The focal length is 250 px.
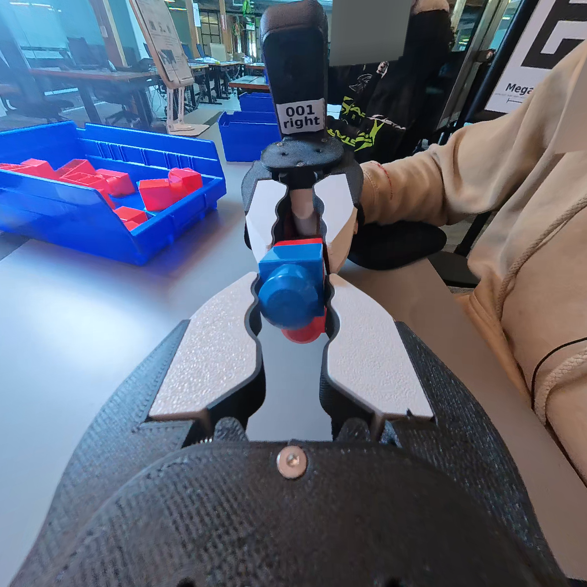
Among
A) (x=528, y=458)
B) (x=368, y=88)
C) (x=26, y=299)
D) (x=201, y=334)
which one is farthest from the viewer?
(x=368, y=88)

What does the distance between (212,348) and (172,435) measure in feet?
0.092

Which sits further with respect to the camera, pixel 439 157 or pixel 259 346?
pixel 439 157

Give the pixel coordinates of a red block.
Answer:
(301, 333)

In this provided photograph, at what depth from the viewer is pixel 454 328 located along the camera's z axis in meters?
0.264

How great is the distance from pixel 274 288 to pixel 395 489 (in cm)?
7.6

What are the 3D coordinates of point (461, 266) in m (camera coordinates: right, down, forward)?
(0.325, -0.052, 0.478)

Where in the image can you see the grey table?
(95, 317)

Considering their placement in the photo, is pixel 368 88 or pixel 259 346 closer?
pixel 259 346

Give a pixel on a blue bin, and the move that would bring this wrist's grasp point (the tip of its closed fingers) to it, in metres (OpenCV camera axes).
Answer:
(178, 149), offset (-0.189, -0.227, 0.259)

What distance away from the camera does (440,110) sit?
0.669 m

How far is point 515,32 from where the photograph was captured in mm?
430

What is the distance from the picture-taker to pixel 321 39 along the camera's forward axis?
0.514 ft

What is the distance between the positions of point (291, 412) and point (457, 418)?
152 millimetres

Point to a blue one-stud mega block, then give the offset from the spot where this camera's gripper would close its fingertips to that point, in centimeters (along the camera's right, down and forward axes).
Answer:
(290, 279), offset (-0.1, 0.3, -3.8)

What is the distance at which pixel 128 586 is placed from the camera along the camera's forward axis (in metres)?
0.036

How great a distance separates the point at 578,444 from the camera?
17.8 centimetres

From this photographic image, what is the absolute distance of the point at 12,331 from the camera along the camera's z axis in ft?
0.766

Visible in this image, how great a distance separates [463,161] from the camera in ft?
1.102

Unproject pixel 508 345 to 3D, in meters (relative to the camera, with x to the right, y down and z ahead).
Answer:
(0.220, 0.054, 0.252)

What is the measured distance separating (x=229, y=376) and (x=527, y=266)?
31.2 cm
